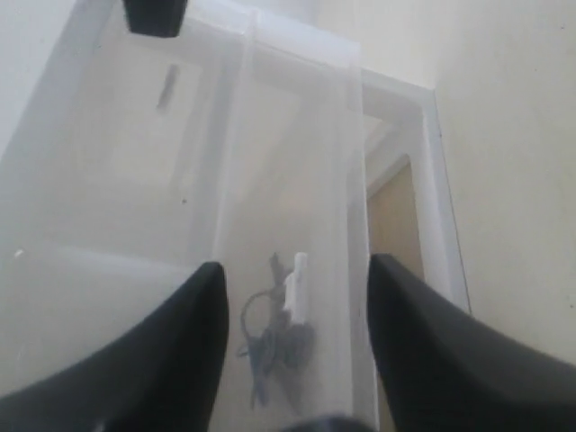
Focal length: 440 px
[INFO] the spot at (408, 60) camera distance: 388 millimetres
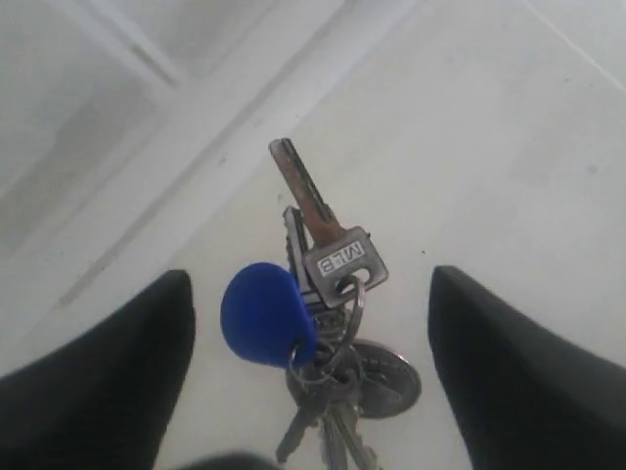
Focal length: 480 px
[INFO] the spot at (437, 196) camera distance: 262 millimetres
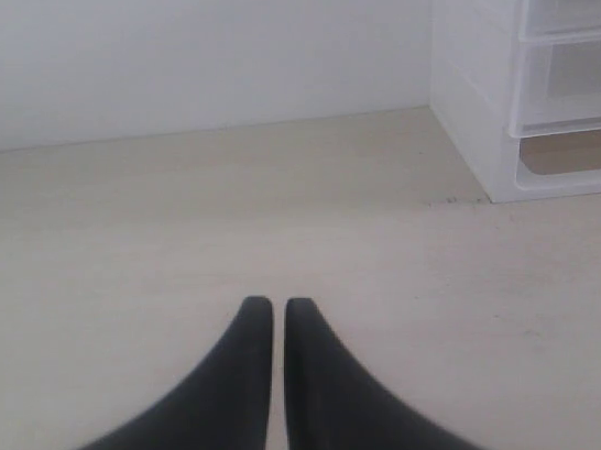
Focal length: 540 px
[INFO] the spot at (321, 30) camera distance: 587 millimetres
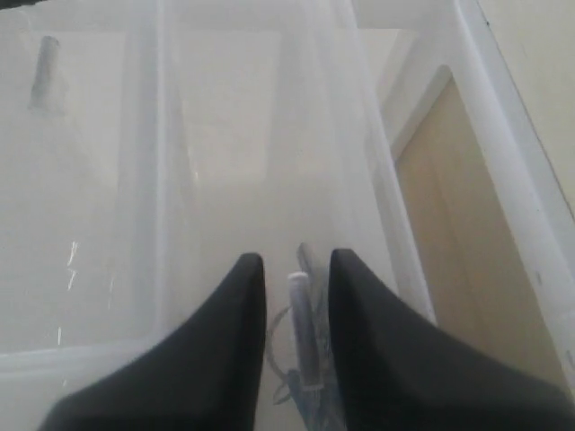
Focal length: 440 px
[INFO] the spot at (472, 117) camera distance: 223 millimetres
